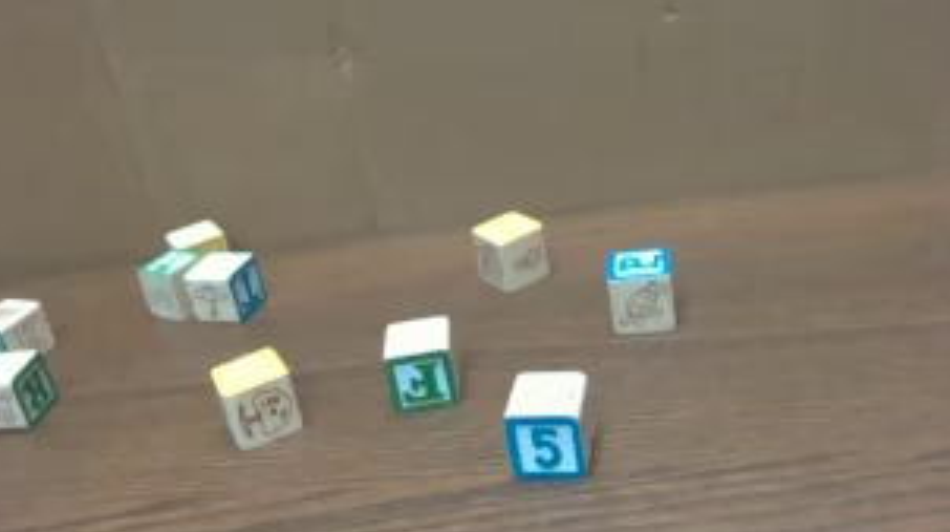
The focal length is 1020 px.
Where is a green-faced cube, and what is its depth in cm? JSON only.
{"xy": [419, 357], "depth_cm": 45.3}
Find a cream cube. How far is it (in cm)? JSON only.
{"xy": [250, 382], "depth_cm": 45.2}
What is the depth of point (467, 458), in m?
0.427
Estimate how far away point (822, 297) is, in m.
0.488
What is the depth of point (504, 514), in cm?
38.9
